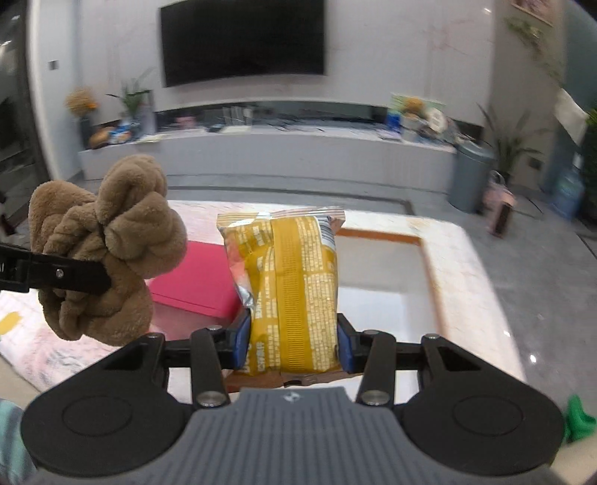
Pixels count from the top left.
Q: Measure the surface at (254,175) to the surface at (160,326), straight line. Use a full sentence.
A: The actual distance between the surface at (254,175) and the surface at (160,326) is close to 5.4 feet.
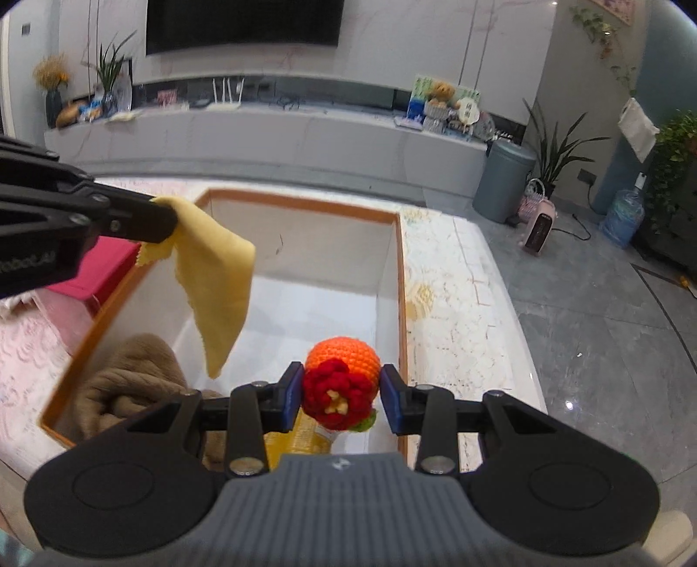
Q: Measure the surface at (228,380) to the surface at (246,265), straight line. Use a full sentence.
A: The actual distance between the surface at (228,380) and the surface at (246,265) is close to 0.5 feet.
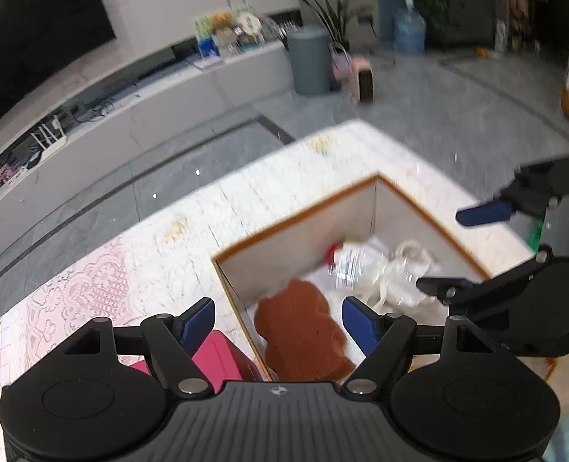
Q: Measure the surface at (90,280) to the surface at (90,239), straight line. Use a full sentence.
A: The actual distance between the surface at (90,280) and the surface at (90,239) is close to 2.9 feet.
